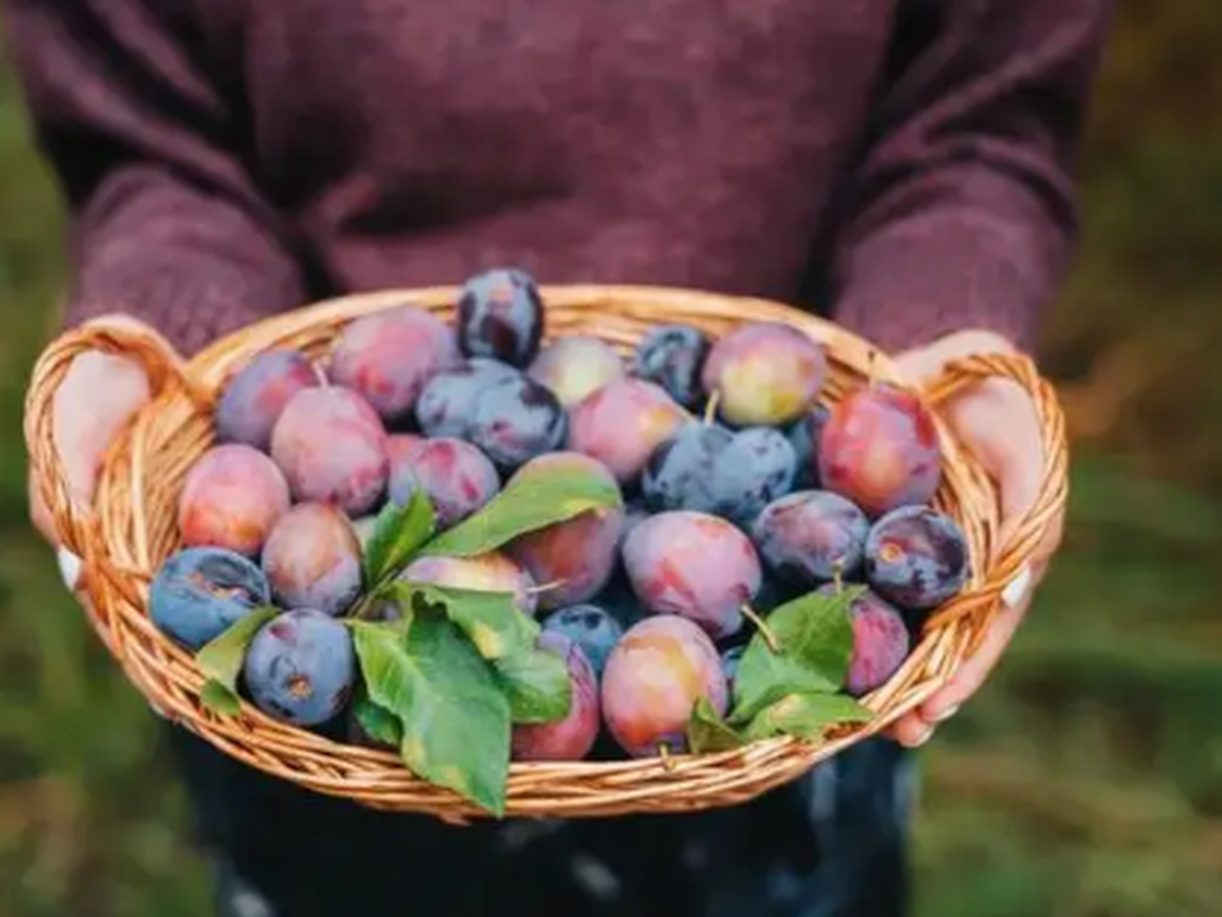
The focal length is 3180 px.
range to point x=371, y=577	42.6 inches
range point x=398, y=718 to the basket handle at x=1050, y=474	9.8 inches
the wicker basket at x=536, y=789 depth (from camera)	40.3 inches
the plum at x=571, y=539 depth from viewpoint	43.4 inches
